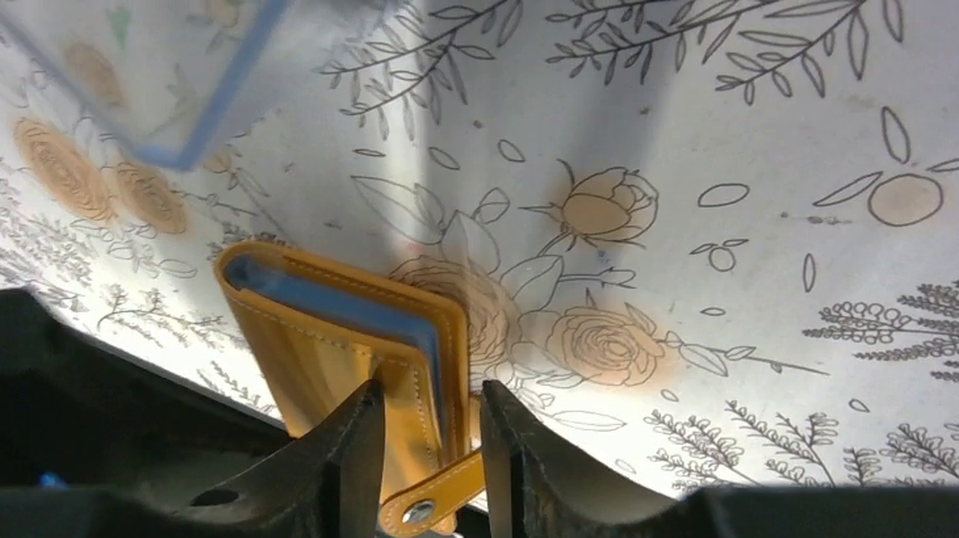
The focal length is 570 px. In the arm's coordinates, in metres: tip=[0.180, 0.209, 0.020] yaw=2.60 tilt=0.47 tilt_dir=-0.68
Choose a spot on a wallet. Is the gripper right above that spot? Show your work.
Wallet: pixel (342, 327)
Where the gripper would land: (435, 385)
Gap right in the picture ~ -0.026 m
Gap up in the picture ~ 0.011 m
Picture right, in the arm's axes = (cos(yaw), sin(yaw)) = (cos(2.60), sin(2.60)) = (-0.857, 0.516)
Picture up, in the arm's axes = (-sin(yaw), cos(yaw)) = (-0.516, -0.857)
Move = gap right * picture right + gap up * picture up = -0.026 * (-0.857, 0.516) + 0.011 * (-0.516, -0.857) = (0.017, -0.023) m
Target = tip + move = (0.180, 0.209) + (0.017, -0.023) = (0.197, 0.186) m
Length of the move = sqrt(0.017**2 + (-0.023)**2) = 0.029 m
Lined up (within 0.02 m)? 0.029 >= 0.02, so no
